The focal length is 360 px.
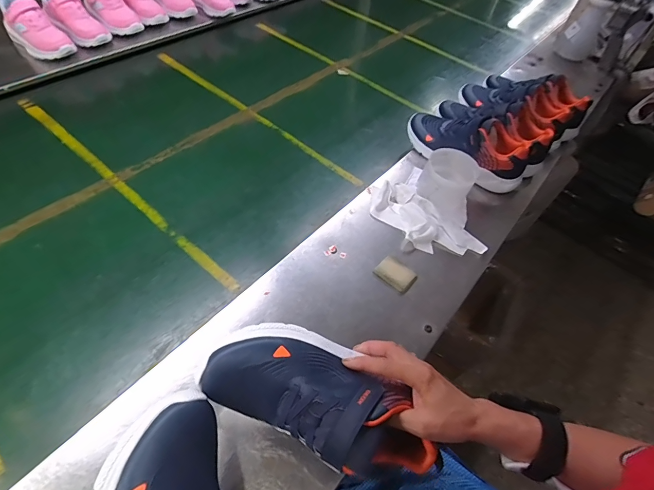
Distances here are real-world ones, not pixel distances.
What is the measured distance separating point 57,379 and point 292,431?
1.120ft

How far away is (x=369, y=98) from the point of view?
0.976 m

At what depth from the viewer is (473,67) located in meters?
1.148

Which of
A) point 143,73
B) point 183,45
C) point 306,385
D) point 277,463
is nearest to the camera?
point 306,385

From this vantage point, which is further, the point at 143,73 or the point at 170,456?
the point at 143,73

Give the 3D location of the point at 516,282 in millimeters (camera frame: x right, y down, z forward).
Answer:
(591, 116, 1116)

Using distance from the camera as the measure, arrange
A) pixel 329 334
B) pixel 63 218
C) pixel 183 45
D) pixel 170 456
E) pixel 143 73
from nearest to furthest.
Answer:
pixel 170 456
pixel 329 334
pixel 63 218
pixel 143 73
pixel 183 45

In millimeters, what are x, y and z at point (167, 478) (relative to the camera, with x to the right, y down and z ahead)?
(-132, 193, 296)

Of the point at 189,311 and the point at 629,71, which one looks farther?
the point at 629,71

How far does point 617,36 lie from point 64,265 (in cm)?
157.8

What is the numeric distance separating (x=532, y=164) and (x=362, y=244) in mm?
435

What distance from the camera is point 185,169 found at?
29.11 inches

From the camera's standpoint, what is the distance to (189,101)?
0.863 meters

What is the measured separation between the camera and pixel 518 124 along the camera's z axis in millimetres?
748

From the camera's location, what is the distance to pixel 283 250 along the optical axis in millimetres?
652

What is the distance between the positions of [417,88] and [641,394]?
1249 mm

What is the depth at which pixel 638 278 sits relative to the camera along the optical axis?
148.8cm

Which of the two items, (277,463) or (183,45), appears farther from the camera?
(183,45)

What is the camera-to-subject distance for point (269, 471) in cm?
41.9

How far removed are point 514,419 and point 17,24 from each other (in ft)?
3.968

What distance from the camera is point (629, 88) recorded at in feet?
3.913

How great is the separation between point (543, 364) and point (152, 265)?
49.22 inches

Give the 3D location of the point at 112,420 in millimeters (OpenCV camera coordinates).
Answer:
(-264, 217, 442)
